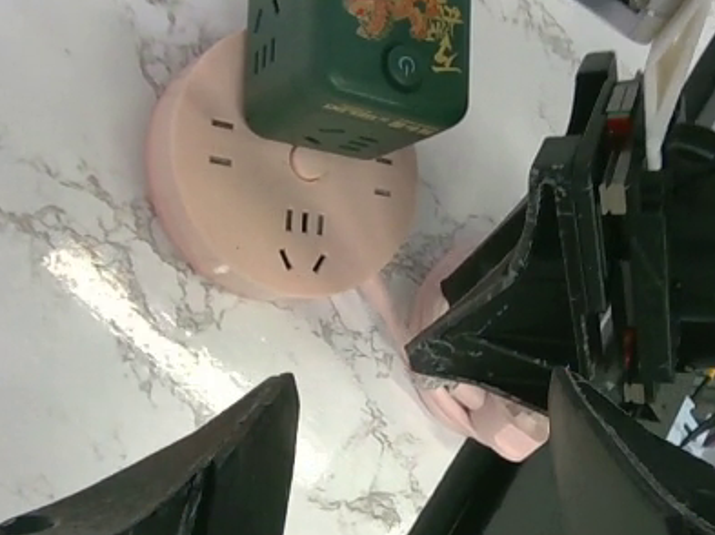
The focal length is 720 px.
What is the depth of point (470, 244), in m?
0.345
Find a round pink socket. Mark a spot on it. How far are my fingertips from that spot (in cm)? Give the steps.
Where the fingertips would meet: at (421, 392), depth ≈ 14.9 cm
Round pink socket: at (275, 219), depth ≈ 25.2 cm
Forward = object depth - fingertip depth = 25.2 - 14.9 = 10.3 cm
Right of the fingertips ≈ -5.2 cm
Down from the fingertips ≈ -4.8 cm
Total distance = sqrt(forward^2 + right^2 + down^2) = sqrt(10.3^2 + (-5.2)^2 + (-4.8)^2) = 12.5 cm
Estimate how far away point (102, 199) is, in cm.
24.4
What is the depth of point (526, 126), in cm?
37.1
